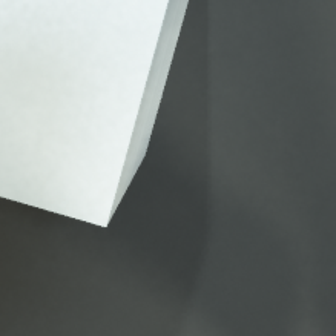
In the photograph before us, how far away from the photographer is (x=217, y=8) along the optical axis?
14.2 cm

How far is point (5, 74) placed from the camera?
11.2 centimetres

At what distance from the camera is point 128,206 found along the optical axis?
0.151 m

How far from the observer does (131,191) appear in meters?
0.151

